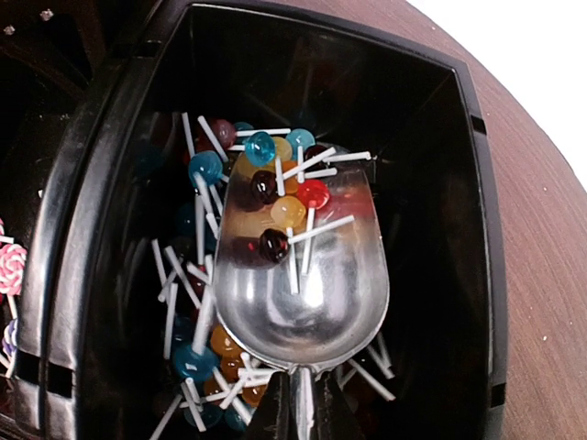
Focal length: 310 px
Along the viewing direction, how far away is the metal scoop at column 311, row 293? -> 11.5 centimeters.
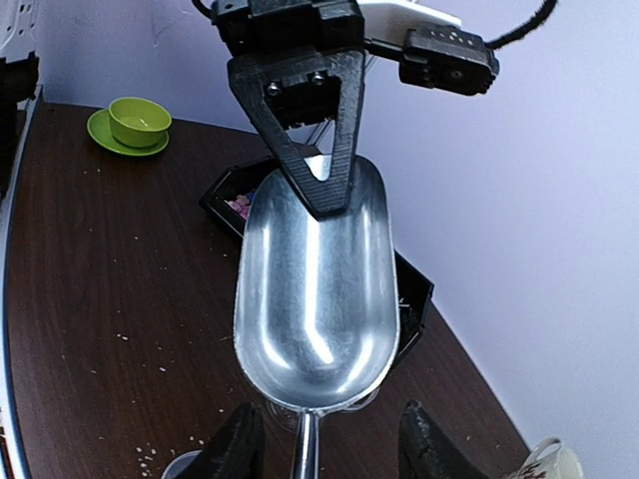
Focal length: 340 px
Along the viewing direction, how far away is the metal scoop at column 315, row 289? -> 14.3 centimeters.
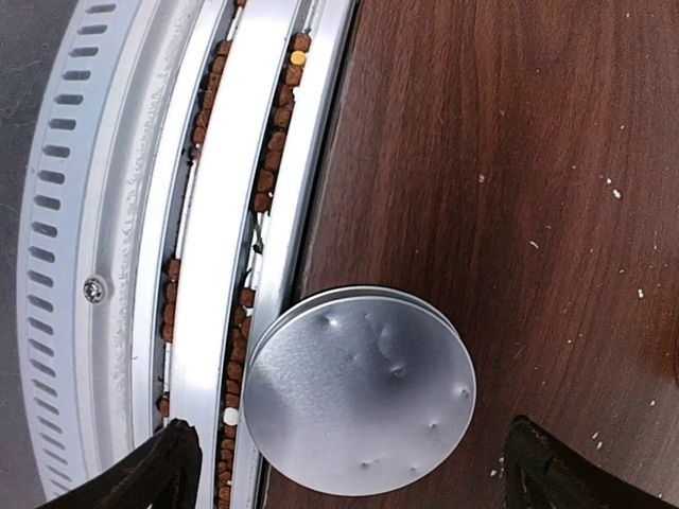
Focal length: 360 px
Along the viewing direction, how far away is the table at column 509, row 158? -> 12.4 centimeters.
